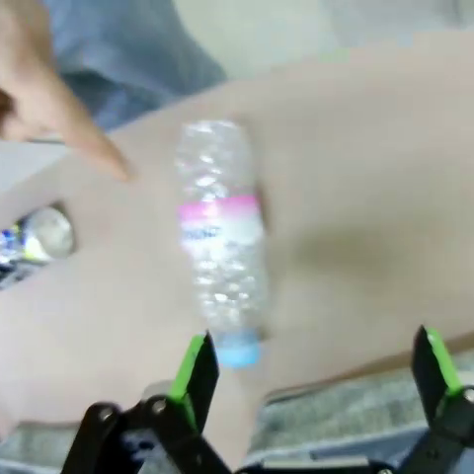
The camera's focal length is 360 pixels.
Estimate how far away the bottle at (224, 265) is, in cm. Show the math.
Real span ≈ 16.9 cm
Edges: (213, 119), (232, 367)
Apparent span = √((232 - 213)² + (367 - 119)²) = 249 px
Distance from the camera = focal length × real span / apparent span = 360 × 16.9 / 249 = 24.4 cm
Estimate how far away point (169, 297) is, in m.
0.28
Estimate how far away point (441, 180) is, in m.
0.24
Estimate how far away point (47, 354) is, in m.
0.32
